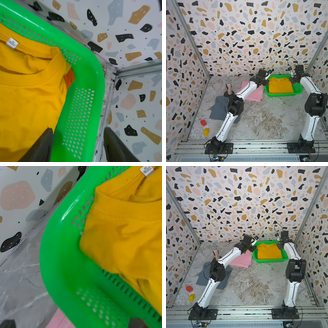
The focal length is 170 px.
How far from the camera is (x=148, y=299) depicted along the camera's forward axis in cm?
17.4

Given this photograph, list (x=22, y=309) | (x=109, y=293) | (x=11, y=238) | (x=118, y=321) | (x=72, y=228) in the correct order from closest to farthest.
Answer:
(x=118, y=321)
(x=72, y=228)
(x=109, y=293)
(x=22, y=309)
(x=11, y=238)

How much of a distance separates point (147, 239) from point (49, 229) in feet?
0.344

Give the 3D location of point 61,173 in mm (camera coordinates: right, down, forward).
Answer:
(-38, -130, 309)

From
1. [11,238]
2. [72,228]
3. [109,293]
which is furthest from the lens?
[11,238]

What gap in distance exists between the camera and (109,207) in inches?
7.45

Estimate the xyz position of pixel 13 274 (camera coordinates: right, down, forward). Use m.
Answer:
(-0.114, 0.043, 0.292)

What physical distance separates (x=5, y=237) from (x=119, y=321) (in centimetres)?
23.1

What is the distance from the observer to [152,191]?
0.205m

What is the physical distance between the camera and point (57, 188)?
32.4 centimetres

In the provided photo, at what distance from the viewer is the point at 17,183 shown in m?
0.261

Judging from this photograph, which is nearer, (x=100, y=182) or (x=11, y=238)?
(x=100, y=182)

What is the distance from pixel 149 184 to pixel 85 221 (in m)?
0.090

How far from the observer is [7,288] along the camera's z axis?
287 mm

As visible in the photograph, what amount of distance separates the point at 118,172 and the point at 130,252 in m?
0.097

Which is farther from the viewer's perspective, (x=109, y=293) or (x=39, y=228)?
(x=39, y=228)

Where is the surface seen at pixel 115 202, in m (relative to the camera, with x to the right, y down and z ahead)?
(0.037, -0.046, 0.188)

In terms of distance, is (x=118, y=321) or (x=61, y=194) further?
(x=61, y=194)

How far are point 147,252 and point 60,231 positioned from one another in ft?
0.305

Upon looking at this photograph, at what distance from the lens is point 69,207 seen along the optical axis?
0.187 meters

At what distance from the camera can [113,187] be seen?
20.4 centimetres

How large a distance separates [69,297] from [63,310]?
11mm

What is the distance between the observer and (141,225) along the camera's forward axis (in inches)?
7.28
